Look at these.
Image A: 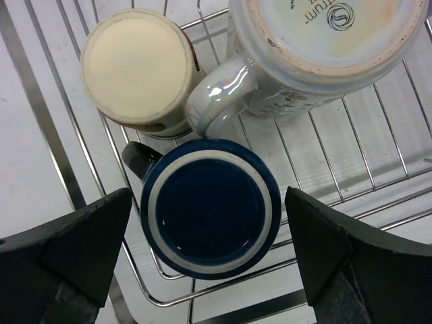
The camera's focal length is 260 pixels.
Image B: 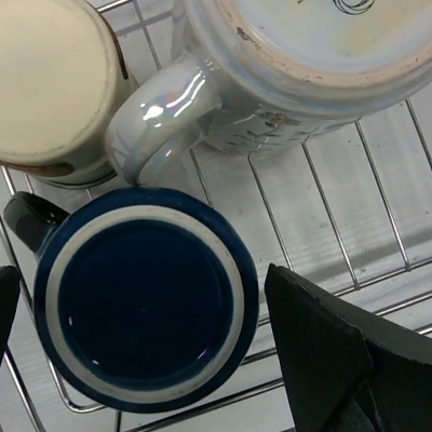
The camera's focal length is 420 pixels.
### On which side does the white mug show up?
right

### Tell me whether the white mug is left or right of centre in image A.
right

